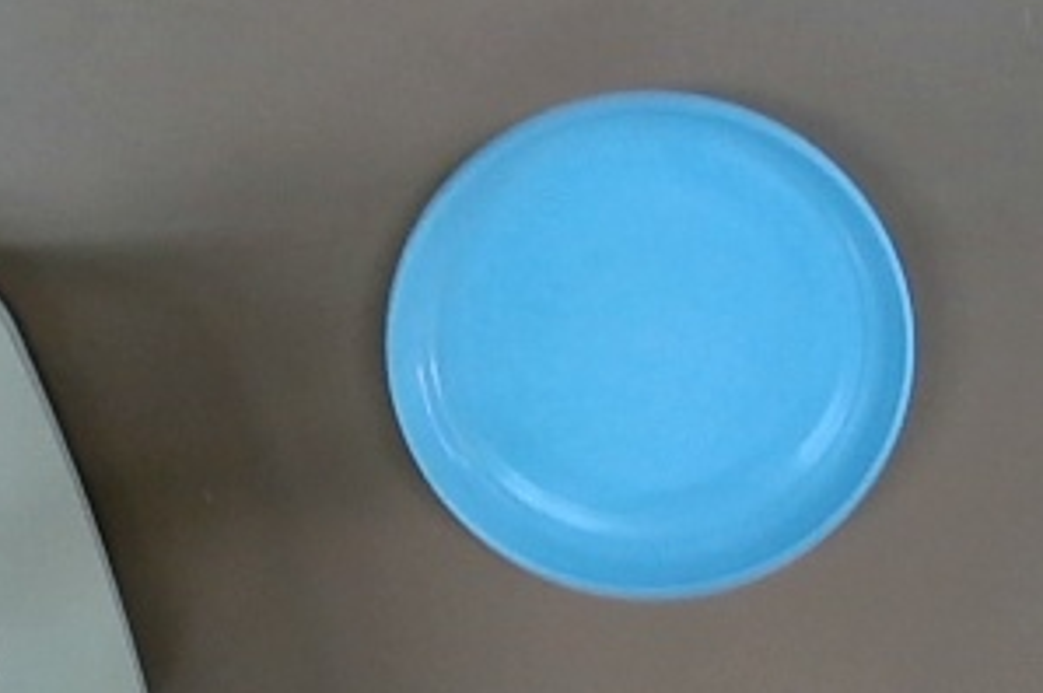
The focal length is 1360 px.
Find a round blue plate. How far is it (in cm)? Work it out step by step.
Position in the image: (652, 316)
Endpoints: (390, 344), (911, 344)
Span in the image = 911 - 390 = 521 px
Physical span ≈ 19.9 cm
Distance from the camera = focal length * physical span / span in the image = 1360 * 19.9 / 521 = 51.9 cm
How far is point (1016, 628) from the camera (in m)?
0.561
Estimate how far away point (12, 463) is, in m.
0.509
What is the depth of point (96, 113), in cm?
53.2
